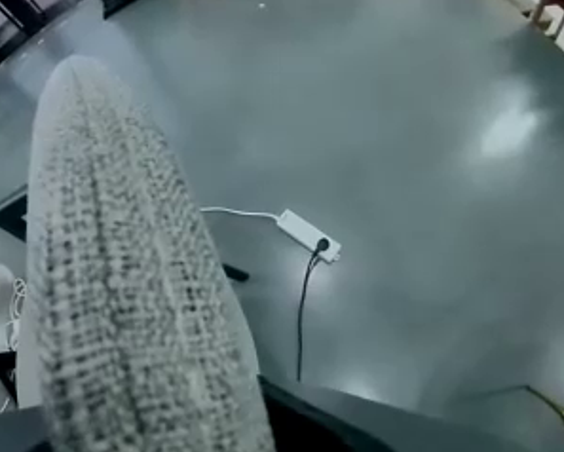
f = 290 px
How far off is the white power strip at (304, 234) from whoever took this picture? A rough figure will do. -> approx. 83 centimeters
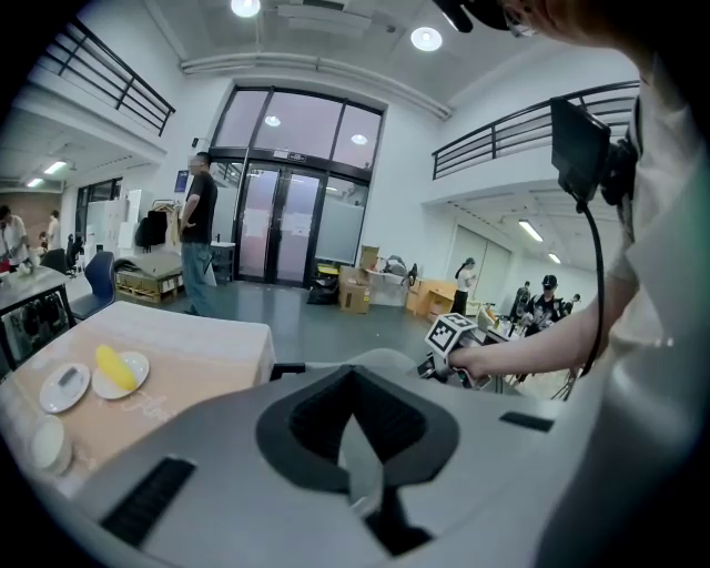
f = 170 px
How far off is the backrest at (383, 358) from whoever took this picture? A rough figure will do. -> approx. 48 centimeters
